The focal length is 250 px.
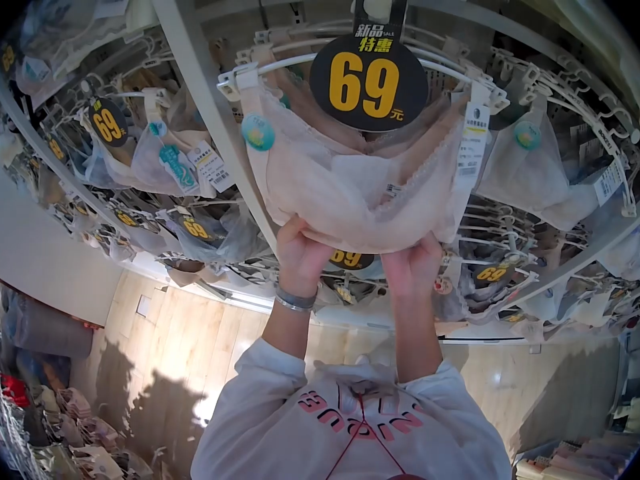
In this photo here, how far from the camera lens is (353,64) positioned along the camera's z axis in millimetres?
160

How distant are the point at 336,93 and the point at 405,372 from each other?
0.411 metres

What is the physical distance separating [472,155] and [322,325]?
4.605 feet

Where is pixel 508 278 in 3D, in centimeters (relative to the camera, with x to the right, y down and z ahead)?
(45.1, 8.6, 45.6)

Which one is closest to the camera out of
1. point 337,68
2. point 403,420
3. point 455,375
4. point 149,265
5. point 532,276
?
point 337,68

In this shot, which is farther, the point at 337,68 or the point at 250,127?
the point at 250,127

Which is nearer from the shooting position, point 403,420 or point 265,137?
point 265,137

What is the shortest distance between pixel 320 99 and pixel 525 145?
266 mm

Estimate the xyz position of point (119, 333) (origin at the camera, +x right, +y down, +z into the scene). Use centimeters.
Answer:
(-175.3, 80.0, 149.3)

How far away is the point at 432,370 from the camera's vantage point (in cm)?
33.6

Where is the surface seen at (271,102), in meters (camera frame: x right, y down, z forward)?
(-0.041, -0.120, 0.187)

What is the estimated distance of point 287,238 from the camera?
0.297 metres

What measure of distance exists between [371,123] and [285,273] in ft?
0.706

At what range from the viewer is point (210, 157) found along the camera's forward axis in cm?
34.1

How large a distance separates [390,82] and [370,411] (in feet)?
1.250

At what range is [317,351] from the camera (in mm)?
1501

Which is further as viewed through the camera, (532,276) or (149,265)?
(149,265)

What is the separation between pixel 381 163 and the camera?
26.3cm

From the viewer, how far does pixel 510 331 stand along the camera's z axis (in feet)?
2.689

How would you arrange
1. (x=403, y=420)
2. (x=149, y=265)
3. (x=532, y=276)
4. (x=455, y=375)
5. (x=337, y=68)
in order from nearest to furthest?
(x=337, y=68) < (x=403, y=420) < (x=455, y=375) < (x=532, y=276) < (x=149, y=265)

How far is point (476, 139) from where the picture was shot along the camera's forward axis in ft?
0.606

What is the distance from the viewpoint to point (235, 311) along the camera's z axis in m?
1.647

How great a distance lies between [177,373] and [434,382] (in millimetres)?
1757
